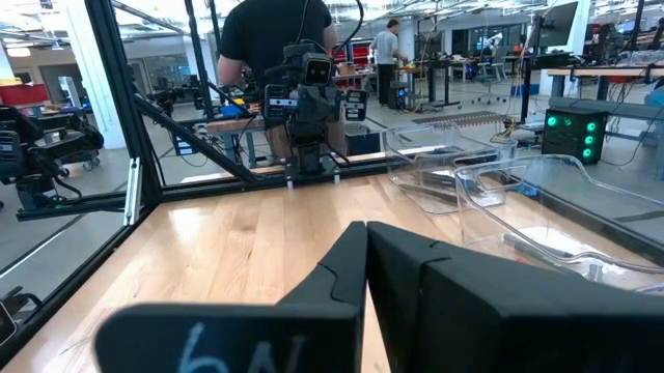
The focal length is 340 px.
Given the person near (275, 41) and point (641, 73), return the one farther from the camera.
point (641, 73)

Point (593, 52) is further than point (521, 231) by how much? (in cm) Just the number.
250.6

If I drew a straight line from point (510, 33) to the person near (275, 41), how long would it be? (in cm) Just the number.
451.5

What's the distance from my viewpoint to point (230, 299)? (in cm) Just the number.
40.1

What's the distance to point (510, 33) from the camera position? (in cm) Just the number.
442.7

